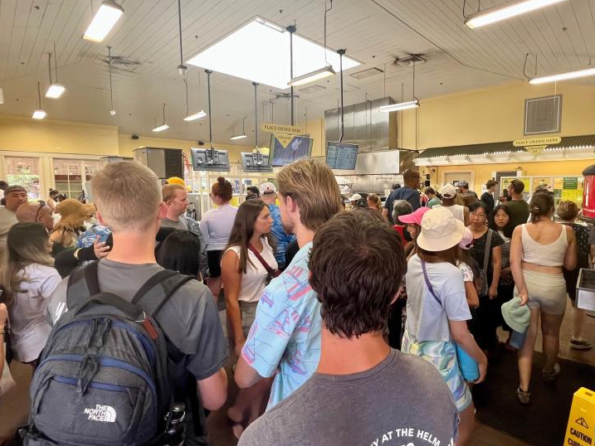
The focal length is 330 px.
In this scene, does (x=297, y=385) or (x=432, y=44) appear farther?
(x=432, y=44)

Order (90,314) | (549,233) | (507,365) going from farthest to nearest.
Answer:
(507,365) → (549,233) → (90,314)

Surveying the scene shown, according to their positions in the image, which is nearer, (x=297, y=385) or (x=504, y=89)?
(x=297, y=385)

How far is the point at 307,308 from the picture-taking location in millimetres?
1132

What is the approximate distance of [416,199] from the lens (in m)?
4.34

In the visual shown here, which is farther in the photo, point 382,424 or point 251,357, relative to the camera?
point 251,357

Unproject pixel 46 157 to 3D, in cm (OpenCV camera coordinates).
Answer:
(-891, -240, 1258)

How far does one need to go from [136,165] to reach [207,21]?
604cm

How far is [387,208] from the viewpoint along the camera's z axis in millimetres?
5046

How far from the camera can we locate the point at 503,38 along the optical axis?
17.3 feet

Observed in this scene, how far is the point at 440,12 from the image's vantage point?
15.7ft

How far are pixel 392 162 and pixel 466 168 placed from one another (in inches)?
120

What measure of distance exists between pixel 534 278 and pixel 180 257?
9.18 feet

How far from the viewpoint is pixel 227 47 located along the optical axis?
764 centimetres

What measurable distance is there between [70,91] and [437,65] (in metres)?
11.0

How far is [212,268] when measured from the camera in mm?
4053

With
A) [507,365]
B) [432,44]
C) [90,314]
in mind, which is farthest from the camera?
[432,44]

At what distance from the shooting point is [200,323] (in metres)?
1.13

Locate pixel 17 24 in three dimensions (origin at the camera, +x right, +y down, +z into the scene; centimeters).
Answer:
(-444, -319, 557)

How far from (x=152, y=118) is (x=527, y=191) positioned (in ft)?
45.6

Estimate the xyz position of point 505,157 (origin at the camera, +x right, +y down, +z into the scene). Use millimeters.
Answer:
(6471, -2020, 9412)

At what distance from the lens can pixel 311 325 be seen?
45.4 inches

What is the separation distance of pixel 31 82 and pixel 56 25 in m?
5.32
